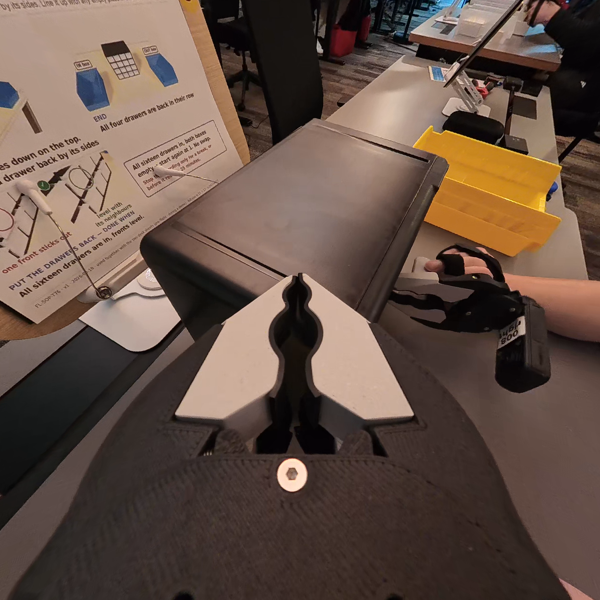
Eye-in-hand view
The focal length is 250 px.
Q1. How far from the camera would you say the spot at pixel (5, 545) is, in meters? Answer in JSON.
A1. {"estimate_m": 0.229}

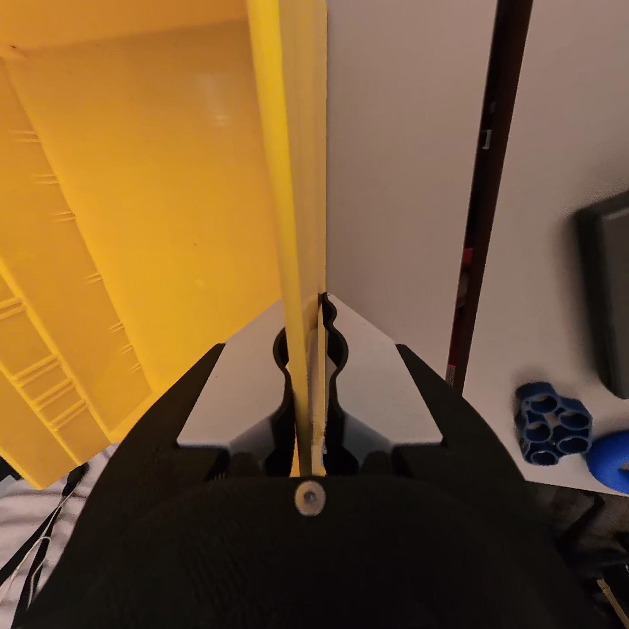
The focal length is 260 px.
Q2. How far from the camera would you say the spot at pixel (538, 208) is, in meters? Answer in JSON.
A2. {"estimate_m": 0.150}

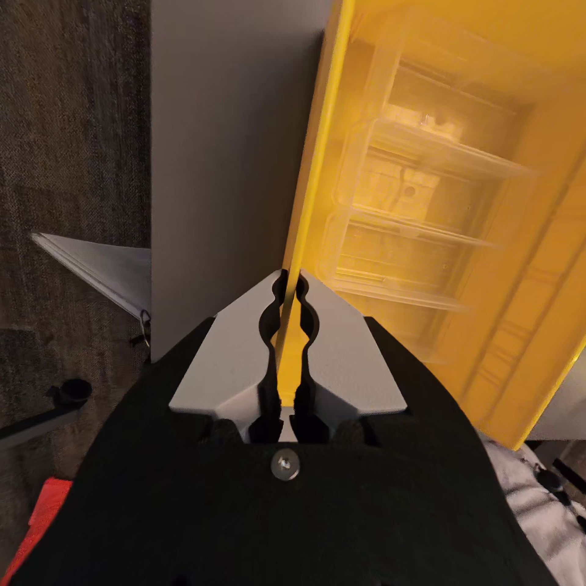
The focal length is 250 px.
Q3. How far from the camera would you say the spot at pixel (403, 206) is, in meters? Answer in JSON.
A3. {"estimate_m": 0.212}

